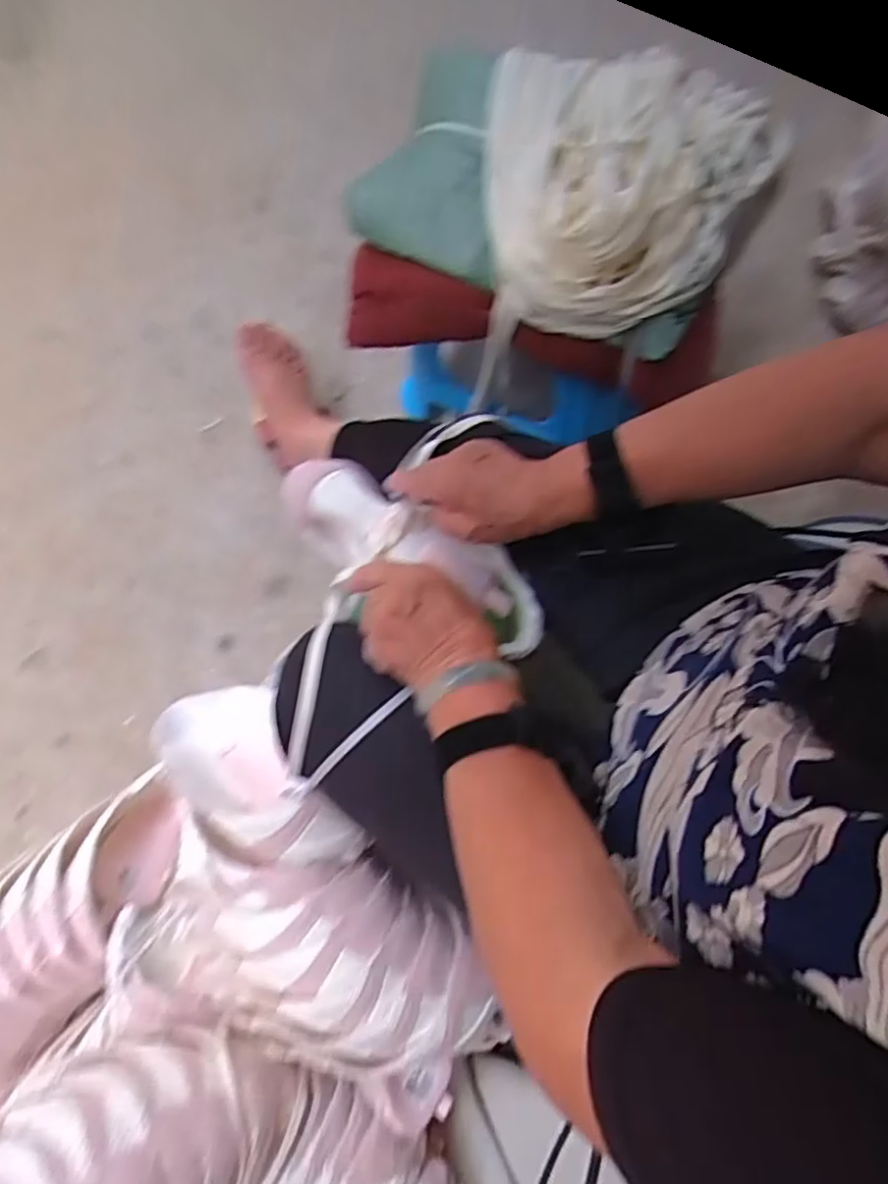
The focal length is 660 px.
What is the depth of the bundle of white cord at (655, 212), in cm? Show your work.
Opposite edges: (483, 162), (786, 162)
Real size ≈ 27.9 cm
Apparent size = 786 - 483 = 303 px
Depth = focal length · real size / apparent size = 660 · 27.9 / 303 = 60.8 cm
